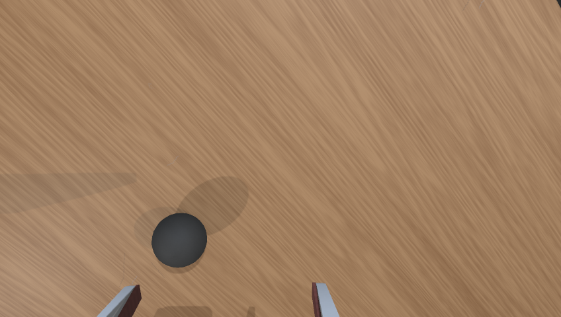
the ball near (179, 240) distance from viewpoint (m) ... 0.261
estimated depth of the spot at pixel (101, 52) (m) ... 0.256
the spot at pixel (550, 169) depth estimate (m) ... 0.292
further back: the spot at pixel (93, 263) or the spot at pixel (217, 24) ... spot at pixel (93, 263)
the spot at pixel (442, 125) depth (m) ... 0.278
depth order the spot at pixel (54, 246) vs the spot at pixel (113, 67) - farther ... spot at pixel (54, 246)
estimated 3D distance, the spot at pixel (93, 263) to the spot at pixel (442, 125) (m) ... 0.320
